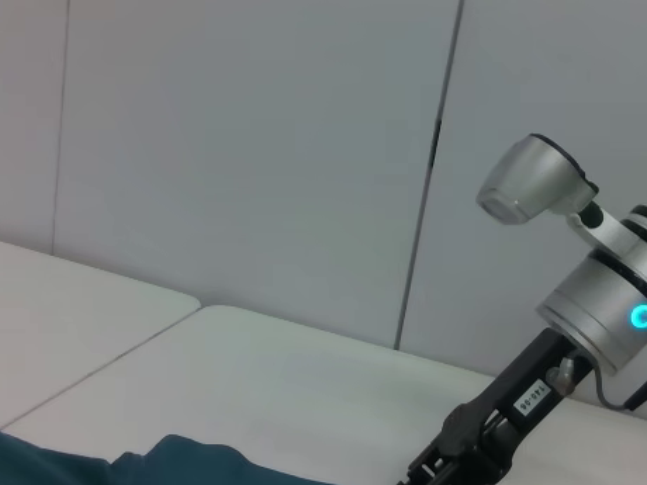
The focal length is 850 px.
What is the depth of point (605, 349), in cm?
45.9
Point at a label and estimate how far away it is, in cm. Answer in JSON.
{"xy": [537, 392], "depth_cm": 47.4}
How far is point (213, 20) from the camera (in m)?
0.83
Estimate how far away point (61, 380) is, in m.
0.65
